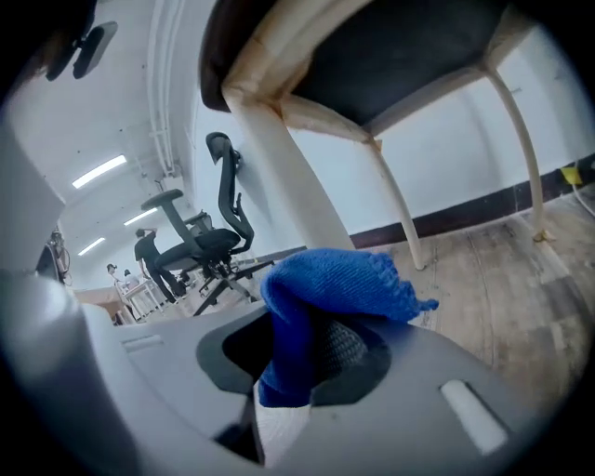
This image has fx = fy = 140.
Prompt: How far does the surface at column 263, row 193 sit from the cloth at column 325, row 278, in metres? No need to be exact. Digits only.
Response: 1.02

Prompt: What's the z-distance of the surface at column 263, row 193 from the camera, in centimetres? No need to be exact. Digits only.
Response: 100

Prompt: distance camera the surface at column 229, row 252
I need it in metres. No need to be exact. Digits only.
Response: 0.86

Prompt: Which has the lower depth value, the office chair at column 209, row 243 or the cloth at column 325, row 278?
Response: cloth

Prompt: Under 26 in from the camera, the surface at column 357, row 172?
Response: yep

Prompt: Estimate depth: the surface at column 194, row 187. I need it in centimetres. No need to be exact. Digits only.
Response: 282

